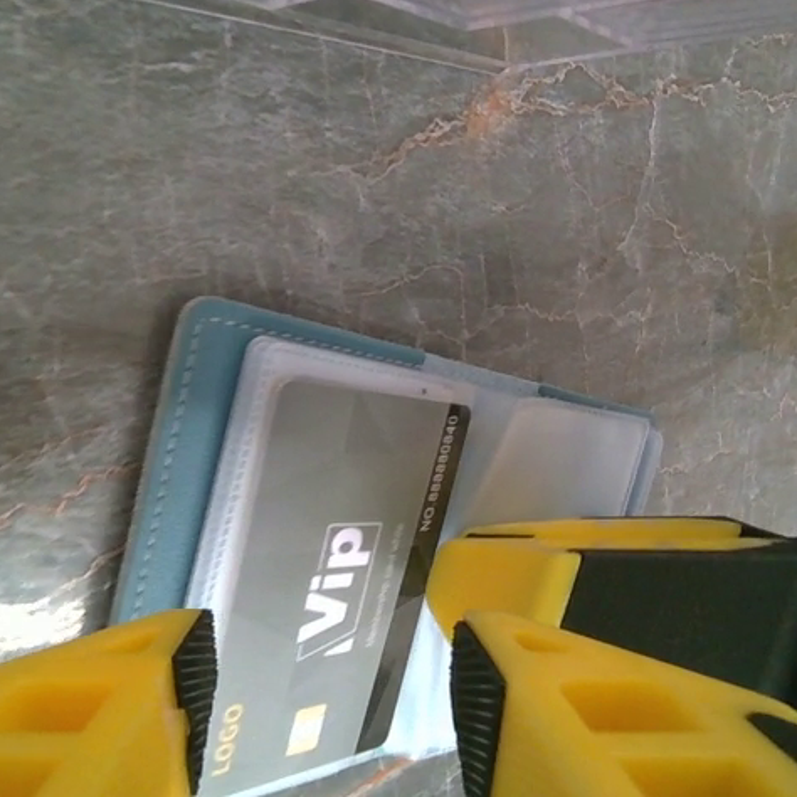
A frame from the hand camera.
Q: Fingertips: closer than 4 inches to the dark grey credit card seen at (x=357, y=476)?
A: yes
